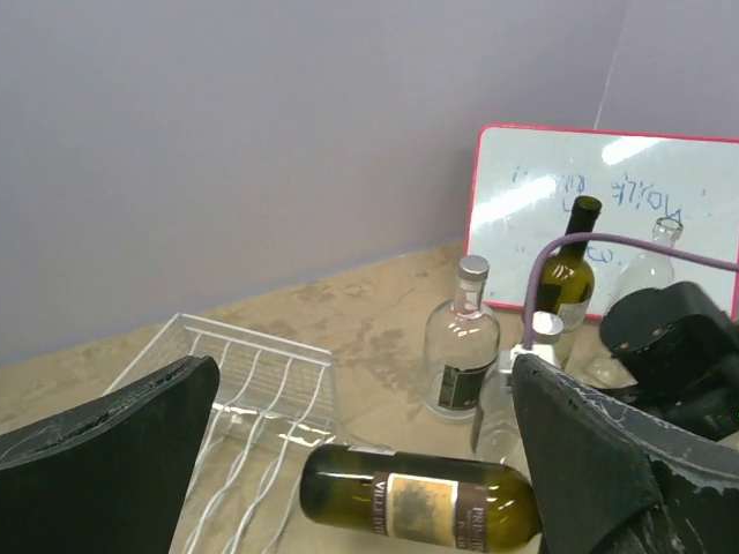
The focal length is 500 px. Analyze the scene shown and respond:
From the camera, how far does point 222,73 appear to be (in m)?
0.649

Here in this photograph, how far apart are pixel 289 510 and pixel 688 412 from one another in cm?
42.2

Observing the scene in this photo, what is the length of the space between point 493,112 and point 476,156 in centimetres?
11.2

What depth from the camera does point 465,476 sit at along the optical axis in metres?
0.398

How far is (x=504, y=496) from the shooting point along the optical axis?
15.16 inches

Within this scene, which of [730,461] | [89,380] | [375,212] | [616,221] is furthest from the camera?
[375,212]

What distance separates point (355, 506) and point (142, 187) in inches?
20.19

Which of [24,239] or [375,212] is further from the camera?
[375,212]

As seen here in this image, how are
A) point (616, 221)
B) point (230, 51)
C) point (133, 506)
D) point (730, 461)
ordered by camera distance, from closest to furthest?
point (730, 461)
point (133, 506)
point (230, 51)
point (616, 221)

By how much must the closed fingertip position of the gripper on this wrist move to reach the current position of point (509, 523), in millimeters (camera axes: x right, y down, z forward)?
(113, 167, 235)

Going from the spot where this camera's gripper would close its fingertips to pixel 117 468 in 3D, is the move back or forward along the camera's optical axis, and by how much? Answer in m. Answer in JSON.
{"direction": "back", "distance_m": 0.053}

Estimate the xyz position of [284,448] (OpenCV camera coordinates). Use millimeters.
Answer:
(-102, 207, 602)

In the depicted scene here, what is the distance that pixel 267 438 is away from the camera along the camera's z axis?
2.064 ft

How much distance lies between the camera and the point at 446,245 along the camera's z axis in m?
0.977

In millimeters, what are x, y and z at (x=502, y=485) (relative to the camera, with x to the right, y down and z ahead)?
(107, 166, 389)

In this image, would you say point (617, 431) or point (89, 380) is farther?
point (89, 380)

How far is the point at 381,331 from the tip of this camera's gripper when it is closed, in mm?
644

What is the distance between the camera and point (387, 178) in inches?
33.50

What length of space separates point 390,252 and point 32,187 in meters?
0.562

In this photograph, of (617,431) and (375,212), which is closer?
(617,431)

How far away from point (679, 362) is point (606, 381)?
430mm

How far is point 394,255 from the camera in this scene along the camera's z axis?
37.42 inches

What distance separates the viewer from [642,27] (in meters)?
0.852

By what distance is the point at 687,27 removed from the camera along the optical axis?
30.79 inches

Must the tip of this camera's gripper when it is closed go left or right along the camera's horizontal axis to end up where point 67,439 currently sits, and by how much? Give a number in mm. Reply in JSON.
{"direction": "left", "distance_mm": 48}

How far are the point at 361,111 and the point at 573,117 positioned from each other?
46.0cm

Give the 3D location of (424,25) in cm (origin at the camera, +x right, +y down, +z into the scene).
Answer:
(8.1, -37.0, 72.8)
